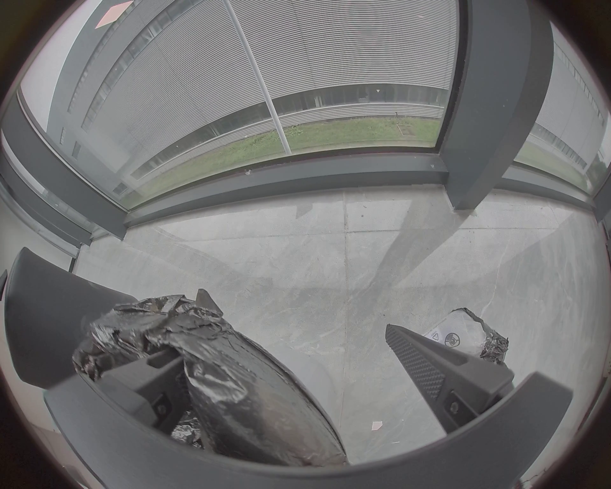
**Range to the spot at (x=377, y=133), in centimeters? Return JSON.**
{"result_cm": 31.5}

**Give an estimate of the distance between the spot at (x=210, y=287) and the spot at (x=400, y=122). In centimeters, please. Return JSON.**
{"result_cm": 57.9}

**Find the distance between the spot at (x=403, y=141) and the camera. In centimeters, please. Return JSON.**
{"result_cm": 31.8}

